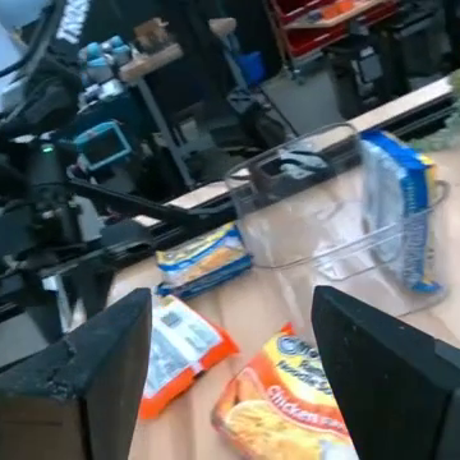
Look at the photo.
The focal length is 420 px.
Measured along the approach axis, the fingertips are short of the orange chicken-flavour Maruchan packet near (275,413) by 14.5 cm.
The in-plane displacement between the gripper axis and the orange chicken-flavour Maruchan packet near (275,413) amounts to 5.2 cm to the right and 17.9 cm down.
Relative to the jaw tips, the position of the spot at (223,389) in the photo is lower.
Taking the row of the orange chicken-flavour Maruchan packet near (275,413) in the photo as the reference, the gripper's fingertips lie above it.
